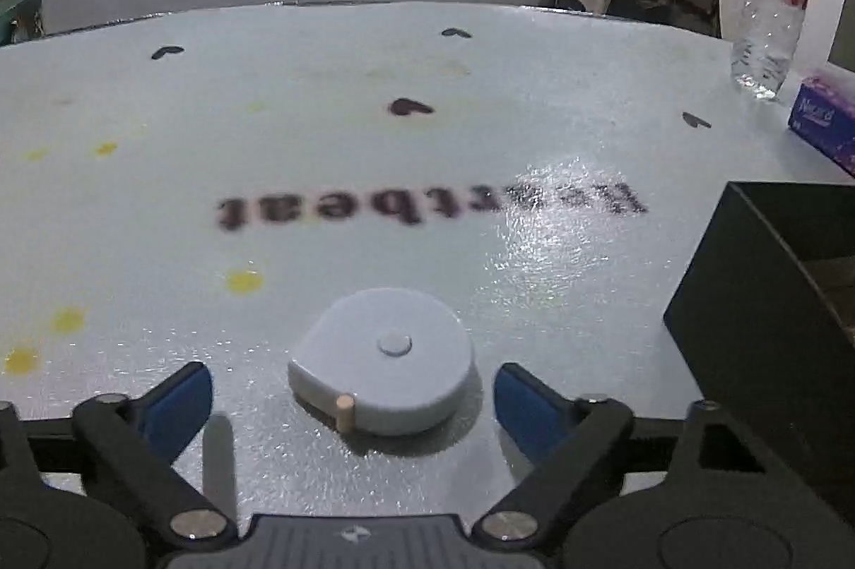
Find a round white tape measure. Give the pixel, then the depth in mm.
column 382, row 369, 156 millimeters
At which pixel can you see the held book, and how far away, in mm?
Not visible.
